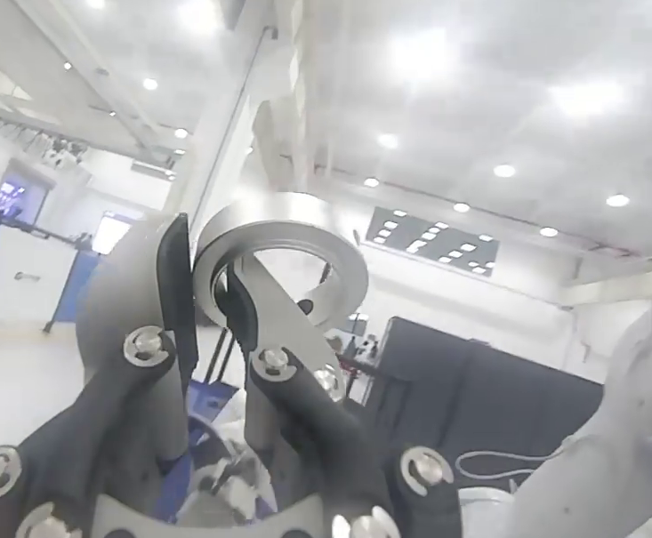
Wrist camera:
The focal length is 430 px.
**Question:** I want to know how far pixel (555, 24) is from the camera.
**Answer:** ~517.8 centimeters.

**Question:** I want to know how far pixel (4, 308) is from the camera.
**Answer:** ~338.9 centimeters.

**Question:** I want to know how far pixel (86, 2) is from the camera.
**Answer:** ~455.5 centimeters.

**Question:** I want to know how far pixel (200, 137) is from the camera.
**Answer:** ~627.7 centimeters.

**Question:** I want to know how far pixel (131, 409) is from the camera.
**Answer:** ~7.7 centimeters.

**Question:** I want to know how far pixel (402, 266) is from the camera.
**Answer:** ~808.7 centimeters.

